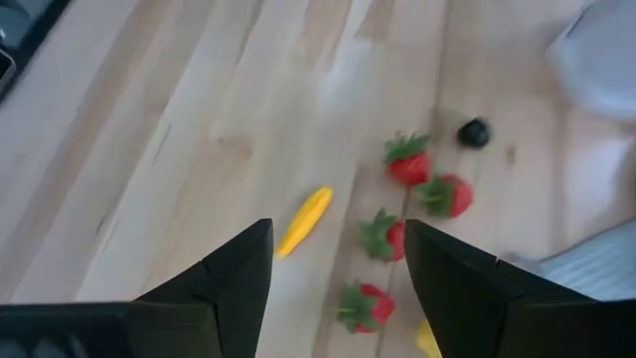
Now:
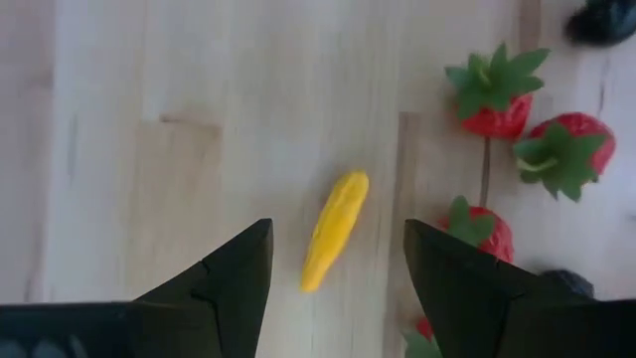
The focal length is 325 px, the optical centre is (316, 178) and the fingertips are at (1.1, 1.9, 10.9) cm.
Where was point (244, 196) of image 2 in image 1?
[255, 194]
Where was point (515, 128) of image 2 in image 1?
[417, 176]
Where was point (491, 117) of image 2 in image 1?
[403, 166]
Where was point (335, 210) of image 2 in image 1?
[309, 206]
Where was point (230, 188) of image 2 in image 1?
[247, 191]
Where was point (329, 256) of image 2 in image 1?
[298, 236]
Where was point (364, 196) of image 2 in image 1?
[328, 201]
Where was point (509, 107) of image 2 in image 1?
[412, 161]
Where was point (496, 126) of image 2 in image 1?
[406, 172]
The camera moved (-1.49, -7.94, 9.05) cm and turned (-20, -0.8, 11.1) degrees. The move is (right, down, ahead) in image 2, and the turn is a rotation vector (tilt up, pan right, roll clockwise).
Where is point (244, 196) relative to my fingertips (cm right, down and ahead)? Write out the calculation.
Match in image 1: (255, 194)
Lens distortion: small
With the camera's turn undone = (255, 194) rotated by (20, 0.8, -11.1) degrees = (250, 90)
Parallax in y = 90 - 196 = -106 px
Pixels from centre = 90 - 178 = -88 px
Depth = (focal length · move down - pixels from centre · move ahead) / parallax = (325 · (-7.94) - (-88) · 9.05) / (-106) = (-2580.5 - (-796.4)) / (-106) = -1784.1 / (-106) = 16.8 cm
Right of the camera = (x - centre x) · depth / focal length = (244 - 316) · 16.8 / 325 = -3.7 cm
Down from the camera = (y - centre y) · depth / focal length = (196 - 178) · 16.8 / 325 = 0.9 cm
From the fingertips = (right, down, depth) - fingertips = (-3.7, 0.9, 16.8) - (1.1, 1.9, 10.9) = (-4.8, -1.0, 5.9) cm
If I closed now, would that point be between the fingertips? no
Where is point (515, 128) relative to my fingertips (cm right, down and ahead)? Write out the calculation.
Match in image 1: (417, 176)
Lens distortion: small
With the camera's turn undone = (417, 176) rotated by (20, 0.8, -11.1) degrees = (416, 36)
Parallax in x = 416 - 515 = -99 px
Pixels from centre = 416 - 316 = 100 px
Depth = (focal length · move right - pixels from centre · move ahead) / parallax = (325 · (-1.49) - 100 · 9.05) / (-99) = (-484.25 - 905) / (-99) = -1389.25 / (-99) = 14.0 cm
Right of the camera = (x - centre x) · depth / focal length = (515 - 316) · 14.0 / 325 = 8.6 cm
Down from the camera = (y - centre y) · depth / focal length = (128 - 178) · 14.0 / 325 = -2.2 cm
From the fingertips = (right, down, depth) - fingertips = (8.6, -2.2, 14.0) - (1.1, 1.9, 10.9) = (7.5, -4.1, 3.1) cm
If I closed now, would that point be between the fingertips? no
